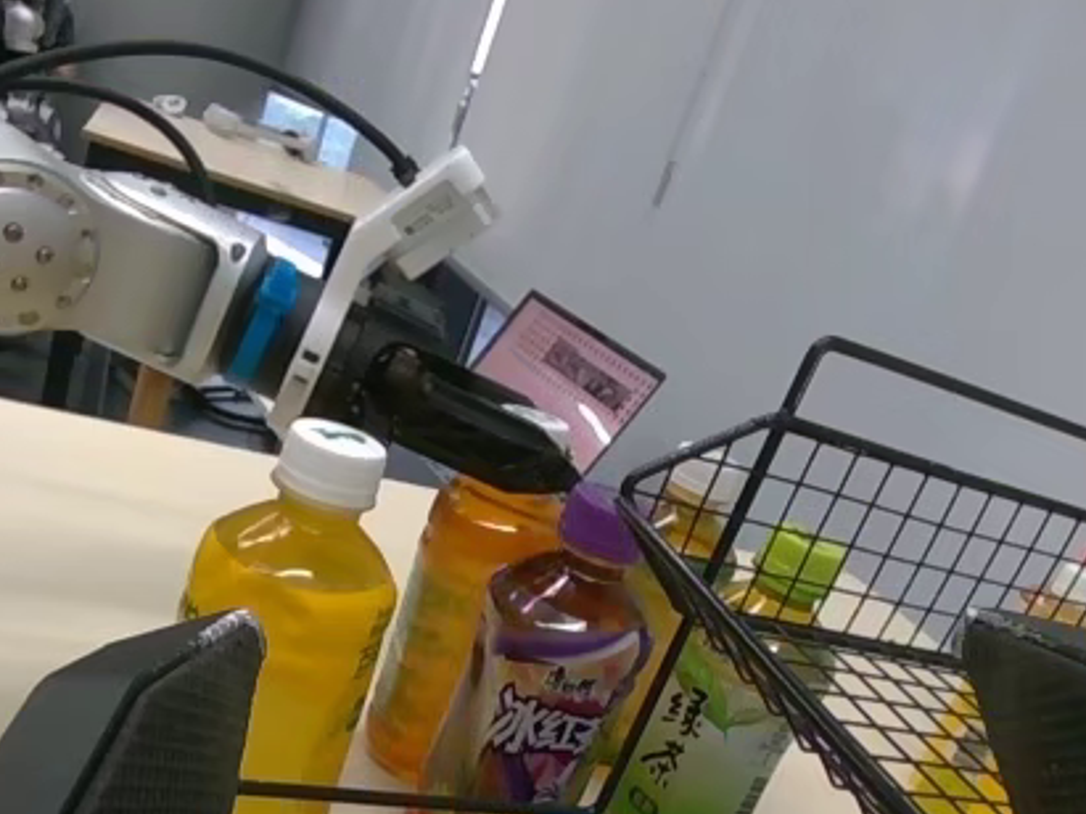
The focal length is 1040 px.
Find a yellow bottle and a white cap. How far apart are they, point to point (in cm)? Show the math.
Yellow bottle: pixel (484, 527), depth ≈ 36.7 cm
White cap: pixel (331, 463), depth ≈ 28.9 cm
Gap across the image ≈ 4.2 cm
Depth gap = 36.7 - 28.9 = 7.8 cm
Distance = √(gap across the image² + depth gap²) = √(4.2² + 7.8²) = 8.9 cm
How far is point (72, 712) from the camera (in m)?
0.072
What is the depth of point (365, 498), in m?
0.299
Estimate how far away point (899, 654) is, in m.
0.300
